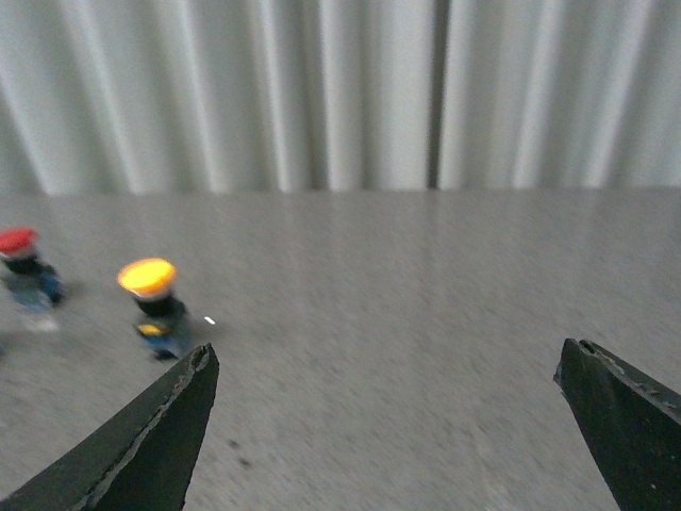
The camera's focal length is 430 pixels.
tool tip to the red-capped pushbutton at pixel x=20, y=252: 16.2 inches
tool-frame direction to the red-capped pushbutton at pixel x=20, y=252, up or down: down
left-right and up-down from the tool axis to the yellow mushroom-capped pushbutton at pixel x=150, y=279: left: 5.7 inches, then down: 3.6 inches
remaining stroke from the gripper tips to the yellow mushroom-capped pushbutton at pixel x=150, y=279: 6.9 inches
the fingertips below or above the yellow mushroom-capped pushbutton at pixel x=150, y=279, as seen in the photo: below
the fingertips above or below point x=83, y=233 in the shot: below
